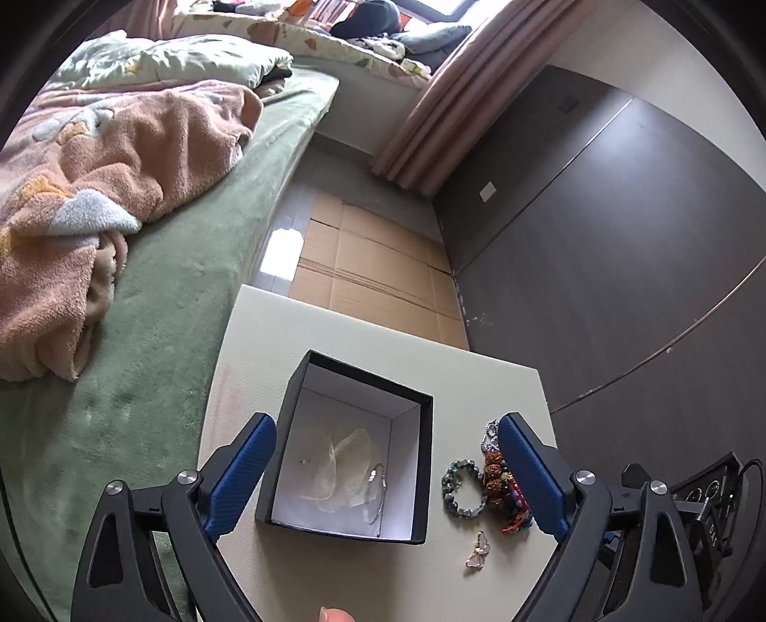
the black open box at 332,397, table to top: 6 centimetres
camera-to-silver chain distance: 30 centimetres
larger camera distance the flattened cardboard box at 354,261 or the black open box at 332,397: the flattened cardboard box
